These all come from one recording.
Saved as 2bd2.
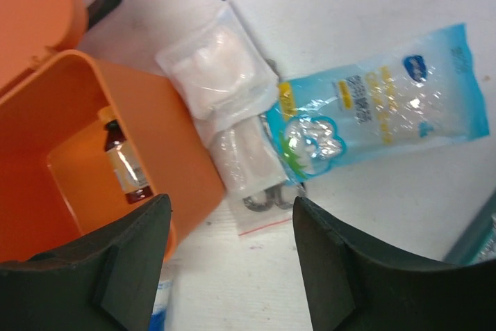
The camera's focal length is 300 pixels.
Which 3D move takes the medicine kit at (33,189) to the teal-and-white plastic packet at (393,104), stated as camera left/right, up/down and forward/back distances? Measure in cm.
36.3 cm to the right, 7.7 cm up and 10.1 cm back.
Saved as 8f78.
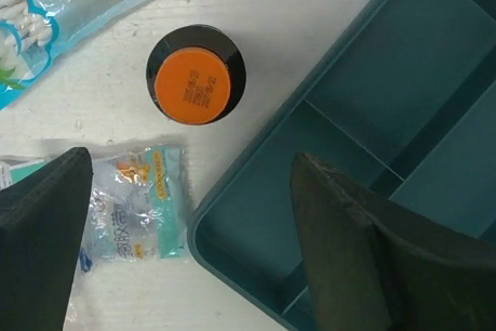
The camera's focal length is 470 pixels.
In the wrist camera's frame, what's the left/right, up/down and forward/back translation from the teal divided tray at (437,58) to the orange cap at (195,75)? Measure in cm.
13.7 cm to the left, 1.4 cm down and 9.3 cm back.
